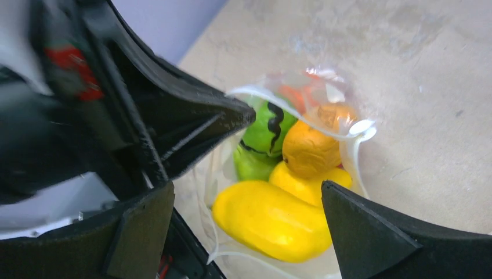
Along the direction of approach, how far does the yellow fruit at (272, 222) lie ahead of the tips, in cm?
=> 1.8 cm
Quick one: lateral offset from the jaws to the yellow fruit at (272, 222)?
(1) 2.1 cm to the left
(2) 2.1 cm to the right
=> 2
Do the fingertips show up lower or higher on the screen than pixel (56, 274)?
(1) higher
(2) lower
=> 1
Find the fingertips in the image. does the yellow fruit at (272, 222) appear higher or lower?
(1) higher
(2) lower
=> 2
